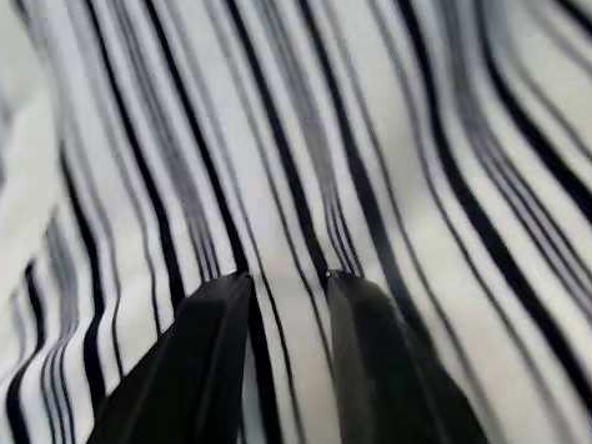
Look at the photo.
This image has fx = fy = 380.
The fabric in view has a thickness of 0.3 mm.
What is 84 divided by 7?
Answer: 12
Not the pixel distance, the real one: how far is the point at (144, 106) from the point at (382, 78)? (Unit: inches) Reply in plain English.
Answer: My estimate is 2.7 inches.
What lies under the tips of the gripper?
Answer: A patterned fabric
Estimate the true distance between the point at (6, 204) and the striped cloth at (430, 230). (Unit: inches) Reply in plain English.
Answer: Just about 4.9 inches.
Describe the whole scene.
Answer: A white fabric with black and gray lines fills nearly the whole view, with soft folds toward the left and upper right. Two dark gripper fingers reach in from the bottom edge. The image is somewhat blurry.
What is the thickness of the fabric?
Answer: 0.3 mm
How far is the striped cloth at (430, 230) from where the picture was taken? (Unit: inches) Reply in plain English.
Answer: About 3.7 inches from the camera.
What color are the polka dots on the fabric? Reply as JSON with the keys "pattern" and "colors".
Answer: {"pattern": "stripes, not polka dots", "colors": ["black", "gray", "white"]}
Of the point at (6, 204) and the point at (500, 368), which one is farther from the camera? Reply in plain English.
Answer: the point at (6, 204)
